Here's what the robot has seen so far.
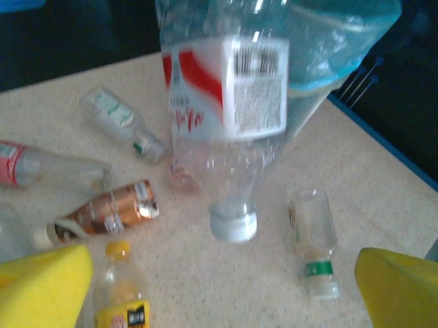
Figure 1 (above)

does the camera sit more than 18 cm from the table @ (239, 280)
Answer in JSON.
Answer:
{"value": true}
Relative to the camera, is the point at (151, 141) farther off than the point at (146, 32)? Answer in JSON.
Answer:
{"value": false}
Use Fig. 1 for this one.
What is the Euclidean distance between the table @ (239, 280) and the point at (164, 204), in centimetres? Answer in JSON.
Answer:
{"value_cm": 17}
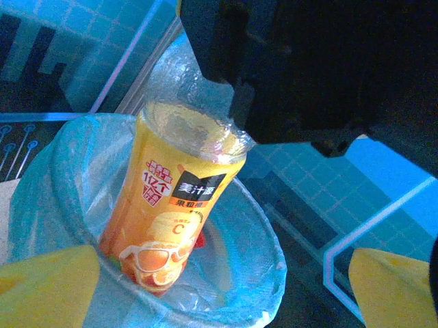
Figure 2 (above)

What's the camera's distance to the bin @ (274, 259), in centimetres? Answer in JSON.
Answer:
{"value_cm": 30}
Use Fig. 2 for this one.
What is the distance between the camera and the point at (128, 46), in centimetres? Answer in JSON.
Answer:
{"value_cm": 46}
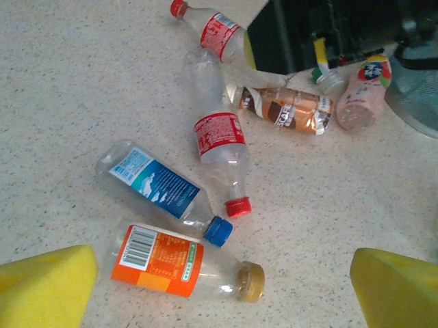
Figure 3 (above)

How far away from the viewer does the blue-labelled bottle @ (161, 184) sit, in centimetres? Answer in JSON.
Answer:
{"value_cm": 28}
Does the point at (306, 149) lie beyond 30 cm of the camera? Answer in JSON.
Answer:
{"value": true}
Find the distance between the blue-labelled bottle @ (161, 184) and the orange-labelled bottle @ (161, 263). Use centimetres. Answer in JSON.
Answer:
{"value_cm": 8}
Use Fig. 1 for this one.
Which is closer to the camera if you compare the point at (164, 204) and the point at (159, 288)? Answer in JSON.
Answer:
{"value": "point at (159, 288)"}
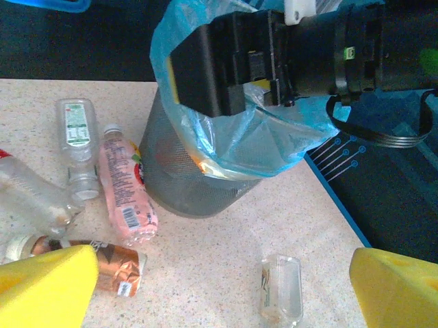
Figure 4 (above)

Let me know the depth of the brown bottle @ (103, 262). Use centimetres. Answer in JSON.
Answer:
{"value_cm": 33}
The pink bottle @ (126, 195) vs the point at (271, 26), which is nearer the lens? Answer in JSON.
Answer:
{"value": "point at (271, 26)"}
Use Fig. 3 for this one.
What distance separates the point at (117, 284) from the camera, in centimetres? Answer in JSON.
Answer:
{"value_cm": 28}
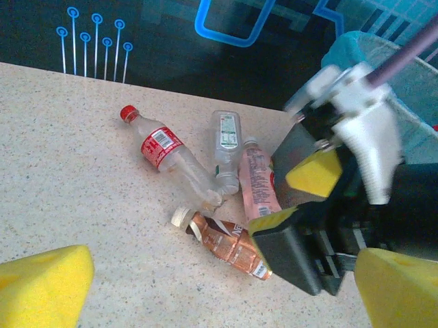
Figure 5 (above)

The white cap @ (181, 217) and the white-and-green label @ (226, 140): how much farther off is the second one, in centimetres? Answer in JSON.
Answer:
{"value_cm": 9}
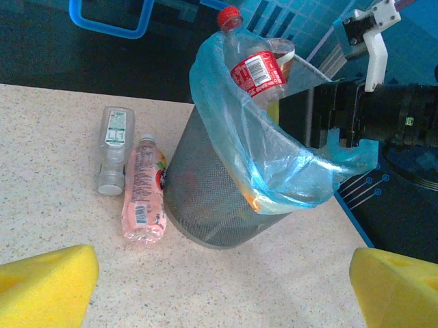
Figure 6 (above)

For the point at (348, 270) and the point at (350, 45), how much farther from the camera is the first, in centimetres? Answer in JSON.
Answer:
{"value_cm": 35}
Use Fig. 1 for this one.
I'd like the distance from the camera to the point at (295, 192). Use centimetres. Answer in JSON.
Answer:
{"value_cm": 50}
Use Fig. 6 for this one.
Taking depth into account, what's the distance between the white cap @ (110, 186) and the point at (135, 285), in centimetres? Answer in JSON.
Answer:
{"value_cm": 16}
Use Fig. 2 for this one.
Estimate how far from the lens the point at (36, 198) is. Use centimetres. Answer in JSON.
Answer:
{"value_cm": 19}
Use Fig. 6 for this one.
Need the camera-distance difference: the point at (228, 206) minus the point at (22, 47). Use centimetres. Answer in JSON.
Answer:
{"value_cm": -9}
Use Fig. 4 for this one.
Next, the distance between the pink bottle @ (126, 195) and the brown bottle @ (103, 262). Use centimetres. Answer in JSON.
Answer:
{"value_cm": 10}
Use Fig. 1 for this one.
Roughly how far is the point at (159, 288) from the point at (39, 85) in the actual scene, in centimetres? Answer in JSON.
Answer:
{"value_cm": 46}
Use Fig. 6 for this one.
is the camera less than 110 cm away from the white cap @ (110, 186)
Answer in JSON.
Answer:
{"value": true}
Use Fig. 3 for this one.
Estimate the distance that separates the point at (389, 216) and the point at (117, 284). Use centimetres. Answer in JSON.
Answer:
{"value_cm": 39}
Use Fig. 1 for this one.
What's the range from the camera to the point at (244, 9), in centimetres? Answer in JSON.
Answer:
{"value_cm": 13}
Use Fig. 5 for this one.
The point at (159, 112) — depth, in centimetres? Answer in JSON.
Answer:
{"value_cm": 55}
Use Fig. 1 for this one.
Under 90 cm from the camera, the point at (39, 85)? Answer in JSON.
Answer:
{"value": true}
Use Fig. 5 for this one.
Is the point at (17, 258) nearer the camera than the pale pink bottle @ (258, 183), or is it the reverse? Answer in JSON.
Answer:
{"value": "point at (17, 258)"}
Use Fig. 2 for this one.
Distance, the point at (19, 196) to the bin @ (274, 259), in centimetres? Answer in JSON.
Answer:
{"value_cm": 25}
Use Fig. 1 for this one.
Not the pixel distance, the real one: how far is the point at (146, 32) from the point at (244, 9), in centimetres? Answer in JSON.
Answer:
{"value_cm": 55}
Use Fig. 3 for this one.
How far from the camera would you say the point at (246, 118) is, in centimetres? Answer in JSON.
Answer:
{"value_cm": 42}
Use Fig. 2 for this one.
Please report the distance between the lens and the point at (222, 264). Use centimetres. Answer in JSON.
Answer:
{"value_cm": 35}
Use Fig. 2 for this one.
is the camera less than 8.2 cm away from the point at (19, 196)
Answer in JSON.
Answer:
{"value": false}
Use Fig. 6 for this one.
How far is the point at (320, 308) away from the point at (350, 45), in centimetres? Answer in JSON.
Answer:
{"value_cm": 47}
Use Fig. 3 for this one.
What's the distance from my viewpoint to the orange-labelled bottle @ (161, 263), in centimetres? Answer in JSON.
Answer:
{"value_cm": 24}
